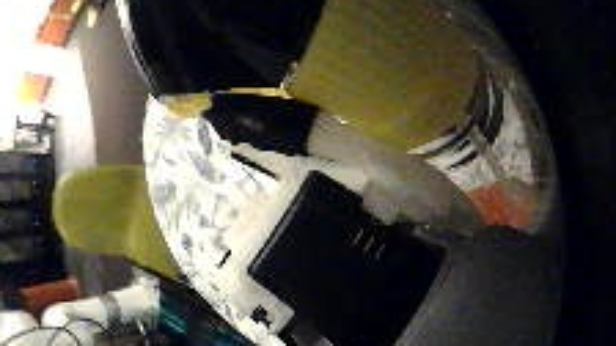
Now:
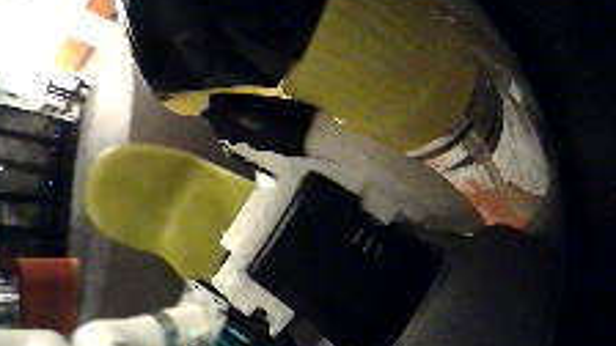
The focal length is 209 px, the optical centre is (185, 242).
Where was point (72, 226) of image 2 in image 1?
[66, 252]
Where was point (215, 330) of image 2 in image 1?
[157, 305]
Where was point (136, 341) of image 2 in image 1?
[83, 316]
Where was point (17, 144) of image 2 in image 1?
[0, 184]
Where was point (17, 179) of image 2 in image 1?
[7, 218]
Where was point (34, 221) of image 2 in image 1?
[30, 254]
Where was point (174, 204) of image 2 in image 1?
[129, 212]
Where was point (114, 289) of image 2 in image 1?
hidden
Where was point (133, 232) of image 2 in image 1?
[98, 241]
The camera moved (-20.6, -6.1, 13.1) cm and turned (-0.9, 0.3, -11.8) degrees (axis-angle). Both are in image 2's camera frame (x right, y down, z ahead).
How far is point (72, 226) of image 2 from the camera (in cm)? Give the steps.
In image 1: (66, 252)
Lens distortion: too large to triangulate
Depth ≈ 304.1 cm
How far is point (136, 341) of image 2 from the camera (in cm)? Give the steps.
In image 1: (83, 316)
Lens distortion: too large to triangulate
Depth ≈ 36.0 cm
